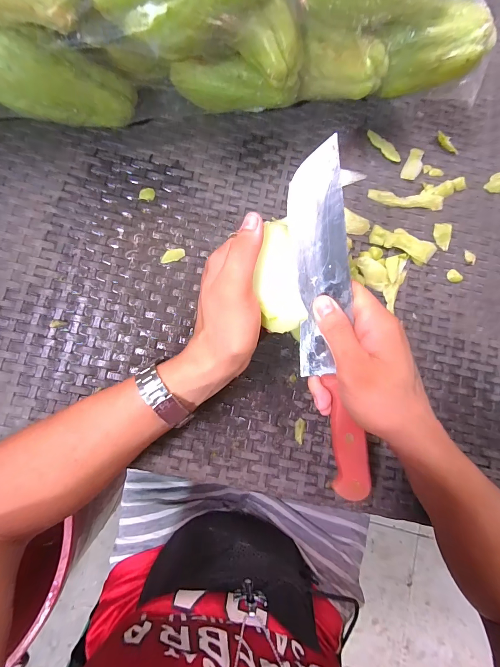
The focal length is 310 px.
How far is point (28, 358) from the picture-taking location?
1.004 feet

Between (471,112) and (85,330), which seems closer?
(85,330)

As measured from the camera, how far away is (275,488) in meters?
0.308

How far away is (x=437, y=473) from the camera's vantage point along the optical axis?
0.737ft

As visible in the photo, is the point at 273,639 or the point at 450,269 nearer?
the point at 273,639

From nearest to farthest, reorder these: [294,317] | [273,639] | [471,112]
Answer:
[294,317]
[273,639]
[471,112]

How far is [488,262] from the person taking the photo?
0.362 metres

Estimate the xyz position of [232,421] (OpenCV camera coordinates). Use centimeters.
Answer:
(-1.8, 8.9, 31.4)

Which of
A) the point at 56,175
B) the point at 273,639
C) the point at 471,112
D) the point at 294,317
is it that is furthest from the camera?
the point at 471,112

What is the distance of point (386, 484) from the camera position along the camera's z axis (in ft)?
1.035

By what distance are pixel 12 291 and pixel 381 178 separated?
1.404 ft

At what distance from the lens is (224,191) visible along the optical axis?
0.355 meters

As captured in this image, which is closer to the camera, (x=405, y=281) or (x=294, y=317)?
(x=294, y=317)

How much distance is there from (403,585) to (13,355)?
1177mm

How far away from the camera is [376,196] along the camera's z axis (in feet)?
1.200

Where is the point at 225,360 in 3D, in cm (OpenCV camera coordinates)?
(-1.9, 2.1, 23.6)

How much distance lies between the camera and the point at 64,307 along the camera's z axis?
1.039 feet

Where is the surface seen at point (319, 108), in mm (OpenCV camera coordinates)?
(85, -274, 377)

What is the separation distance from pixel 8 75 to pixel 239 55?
19.8cm

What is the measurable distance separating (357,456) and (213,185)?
318mm

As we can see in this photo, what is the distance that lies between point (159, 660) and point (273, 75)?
476 millimetres

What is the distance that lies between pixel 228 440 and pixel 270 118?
0.376 m

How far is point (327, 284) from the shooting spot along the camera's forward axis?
0.253 metres
